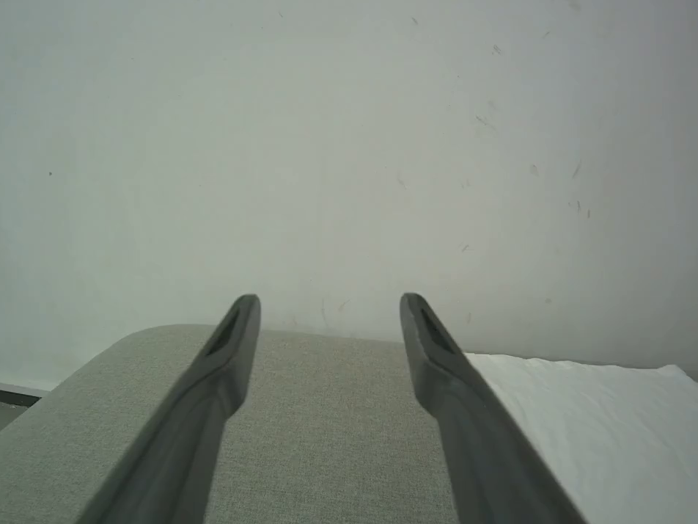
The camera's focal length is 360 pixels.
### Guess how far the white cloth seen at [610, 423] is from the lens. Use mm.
Close to 374 mm.

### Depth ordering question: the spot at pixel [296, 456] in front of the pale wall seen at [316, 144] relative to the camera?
yes

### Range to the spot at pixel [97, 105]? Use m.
I'd estimate 0.579 m.

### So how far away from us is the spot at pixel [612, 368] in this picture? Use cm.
Approximately 50.4 cm.

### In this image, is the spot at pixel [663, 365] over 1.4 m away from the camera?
no

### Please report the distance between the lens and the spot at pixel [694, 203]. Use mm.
Approximately 540 mm.

